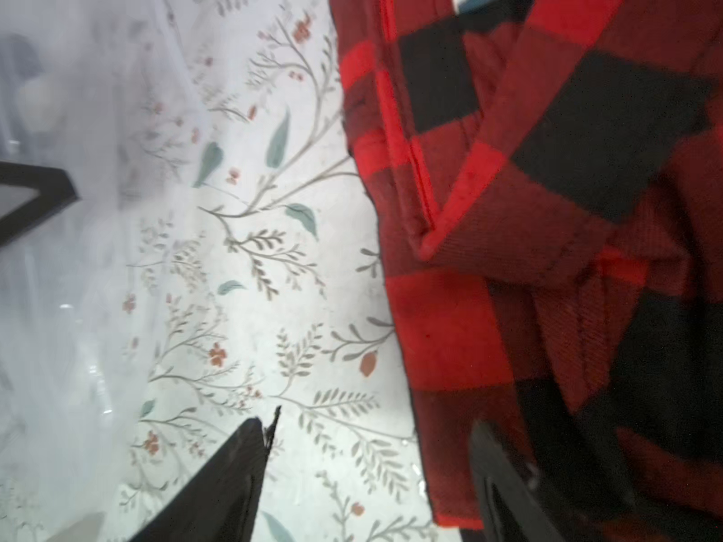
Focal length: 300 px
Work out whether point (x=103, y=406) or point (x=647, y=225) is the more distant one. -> point (x=103, y=406)
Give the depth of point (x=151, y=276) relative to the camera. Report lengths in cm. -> around 22.6 cm
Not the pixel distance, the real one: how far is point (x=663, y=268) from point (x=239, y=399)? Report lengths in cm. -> around 19.2 cm
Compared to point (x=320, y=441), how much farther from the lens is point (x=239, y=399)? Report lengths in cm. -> around 2.6 cm
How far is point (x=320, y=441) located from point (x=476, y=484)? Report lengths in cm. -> around 8.2 cm
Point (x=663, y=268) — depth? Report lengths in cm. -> around 7.7 cm
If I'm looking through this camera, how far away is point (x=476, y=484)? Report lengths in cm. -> around 9.2 cm
